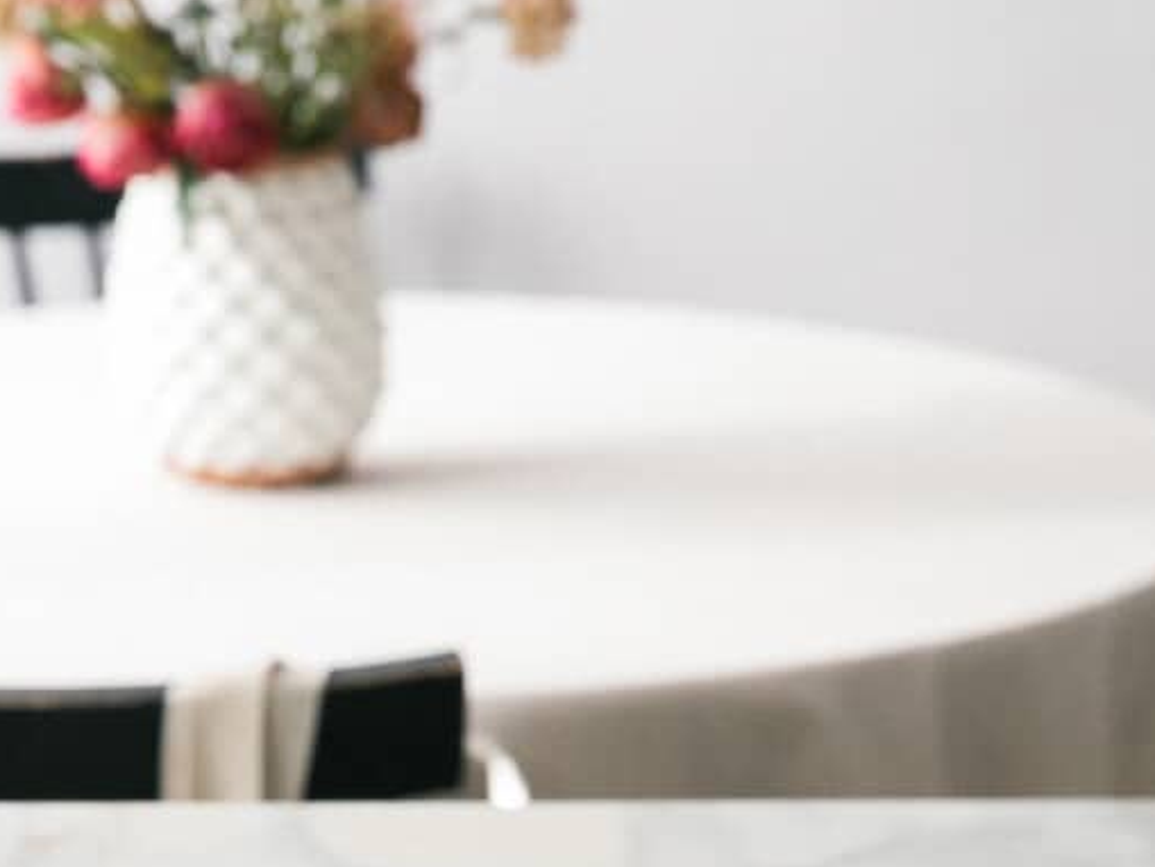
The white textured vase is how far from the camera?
Approximately 8.1 feet.
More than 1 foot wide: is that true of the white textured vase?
No.
